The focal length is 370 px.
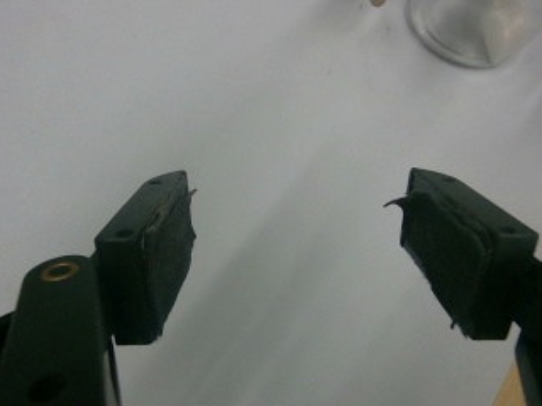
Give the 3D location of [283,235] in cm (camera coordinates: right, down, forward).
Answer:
(0.6, 1.6, 18.2)

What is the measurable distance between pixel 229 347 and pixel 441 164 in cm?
14.7

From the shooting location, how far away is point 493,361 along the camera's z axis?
0.568ft

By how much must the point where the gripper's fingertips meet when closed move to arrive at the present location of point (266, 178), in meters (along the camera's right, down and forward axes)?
(-0.007, -0.008, 0.082)

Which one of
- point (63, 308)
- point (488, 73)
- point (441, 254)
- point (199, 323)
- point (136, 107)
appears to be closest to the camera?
point (63, 308)

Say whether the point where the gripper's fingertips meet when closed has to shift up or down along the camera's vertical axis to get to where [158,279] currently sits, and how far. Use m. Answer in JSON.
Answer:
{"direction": "down", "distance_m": 0.021}

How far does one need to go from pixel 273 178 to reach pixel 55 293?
136 millimetres

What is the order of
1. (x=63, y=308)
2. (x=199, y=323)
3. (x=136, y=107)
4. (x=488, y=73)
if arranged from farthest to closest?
(x=488, y=73), (x=136, y=107), (x=199, y=323), (x=63, y=308)

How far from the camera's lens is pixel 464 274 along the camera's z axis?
7.7cm

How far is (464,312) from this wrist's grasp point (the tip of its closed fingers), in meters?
0.06

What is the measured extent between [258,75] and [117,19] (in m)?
0.09

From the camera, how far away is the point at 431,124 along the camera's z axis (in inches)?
8.31

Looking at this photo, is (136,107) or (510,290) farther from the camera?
(136,107)

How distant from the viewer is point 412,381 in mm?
167

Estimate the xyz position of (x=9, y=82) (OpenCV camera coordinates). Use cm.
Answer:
(-13.6, -6.3, 19.1)

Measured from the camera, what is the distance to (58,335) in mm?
54

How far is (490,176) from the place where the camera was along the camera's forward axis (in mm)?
204

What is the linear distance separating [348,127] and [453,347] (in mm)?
123

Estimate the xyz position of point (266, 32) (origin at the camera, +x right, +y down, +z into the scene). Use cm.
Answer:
(-0.2, -10.1, 21.7)

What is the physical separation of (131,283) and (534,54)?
0.28 meters

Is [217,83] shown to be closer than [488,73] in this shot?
Yes

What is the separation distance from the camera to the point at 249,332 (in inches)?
6.55

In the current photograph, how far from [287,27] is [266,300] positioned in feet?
0.52

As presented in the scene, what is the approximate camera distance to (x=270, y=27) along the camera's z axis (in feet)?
0.72

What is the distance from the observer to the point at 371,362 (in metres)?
0.17

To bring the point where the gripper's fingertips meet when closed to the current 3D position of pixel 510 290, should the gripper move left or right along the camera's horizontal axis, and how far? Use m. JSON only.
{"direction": "right", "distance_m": 0.042}
